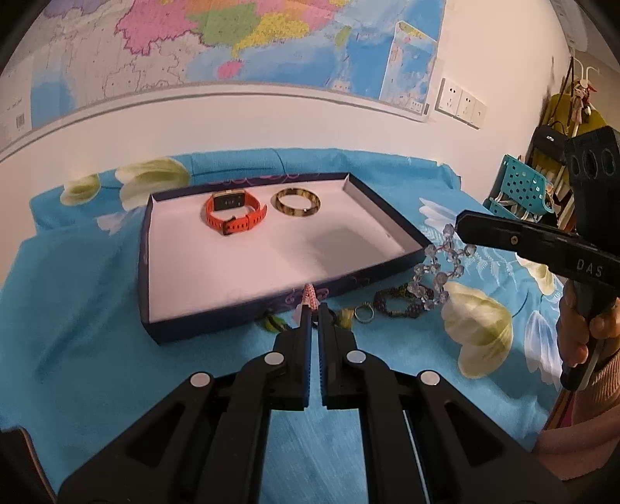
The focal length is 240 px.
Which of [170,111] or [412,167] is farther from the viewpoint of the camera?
[412,167]

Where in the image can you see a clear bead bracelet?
(441,268)

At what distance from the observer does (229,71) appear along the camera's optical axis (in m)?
0.256

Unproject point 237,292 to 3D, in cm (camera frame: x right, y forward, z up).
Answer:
(-6.5, 19.8, -3.7)

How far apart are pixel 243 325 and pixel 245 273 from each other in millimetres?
55

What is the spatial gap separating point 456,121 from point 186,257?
2.233ft

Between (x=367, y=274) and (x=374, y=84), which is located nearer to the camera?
(x=367, y=274)

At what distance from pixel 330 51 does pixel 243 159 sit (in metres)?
0.232

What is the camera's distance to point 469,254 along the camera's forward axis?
0.440 feet

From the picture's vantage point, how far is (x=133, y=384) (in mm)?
114

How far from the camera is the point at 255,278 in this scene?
0.701 ft

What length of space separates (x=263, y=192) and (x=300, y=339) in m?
0.257

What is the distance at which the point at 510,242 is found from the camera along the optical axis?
10.8cm

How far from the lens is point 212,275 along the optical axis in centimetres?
20.6

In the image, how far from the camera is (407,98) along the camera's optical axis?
39.7 cm

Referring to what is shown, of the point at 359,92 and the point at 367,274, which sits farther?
the point at 359,92

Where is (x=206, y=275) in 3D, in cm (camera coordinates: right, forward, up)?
(-9.8, 20.5, -2.3)

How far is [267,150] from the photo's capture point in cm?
35.9
